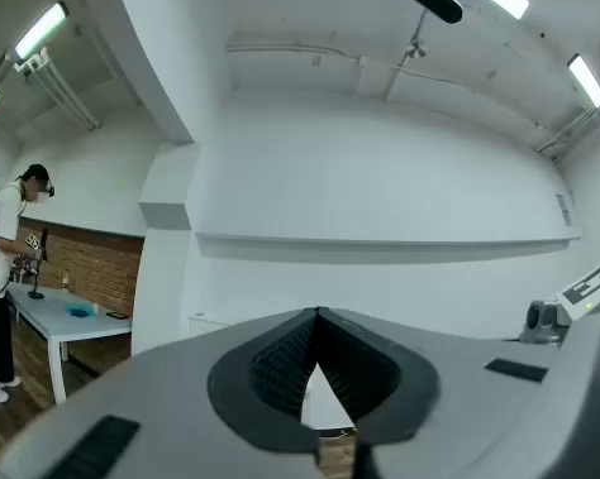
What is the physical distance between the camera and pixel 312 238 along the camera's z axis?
1.236m

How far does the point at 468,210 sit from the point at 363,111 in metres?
1.345

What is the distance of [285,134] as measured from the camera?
1448 mm

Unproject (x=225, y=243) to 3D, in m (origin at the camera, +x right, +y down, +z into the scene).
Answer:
(-0.547, 0.034, 1.377)

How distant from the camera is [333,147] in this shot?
55.91 inches

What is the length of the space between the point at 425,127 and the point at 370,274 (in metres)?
1.629

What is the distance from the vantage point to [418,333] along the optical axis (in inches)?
2.93

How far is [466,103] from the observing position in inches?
54.12

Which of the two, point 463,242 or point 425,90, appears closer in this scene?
point 463,242

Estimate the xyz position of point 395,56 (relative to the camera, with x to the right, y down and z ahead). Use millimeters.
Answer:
(842, -1620, 1122)

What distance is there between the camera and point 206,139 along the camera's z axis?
4.360 feet

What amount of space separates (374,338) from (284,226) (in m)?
1.191

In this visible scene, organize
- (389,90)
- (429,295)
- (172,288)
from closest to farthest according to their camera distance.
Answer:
(172,288), (429,295), (389,90)

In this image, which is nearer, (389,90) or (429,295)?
(429,295)

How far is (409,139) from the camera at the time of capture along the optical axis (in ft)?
4.819

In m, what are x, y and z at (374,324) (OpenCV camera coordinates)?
(0.036, 0.043, 0.088)

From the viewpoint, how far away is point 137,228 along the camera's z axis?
1.280 metres

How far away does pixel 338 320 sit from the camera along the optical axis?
0.095m

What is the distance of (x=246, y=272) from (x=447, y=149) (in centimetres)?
215.0

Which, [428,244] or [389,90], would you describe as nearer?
[428,244]

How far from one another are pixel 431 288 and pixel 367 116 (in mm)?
1629

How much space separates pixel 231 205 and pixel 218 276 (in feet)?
1.684

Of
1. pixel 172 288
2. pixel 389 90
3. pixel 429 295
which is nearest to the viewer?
pixel 172 288
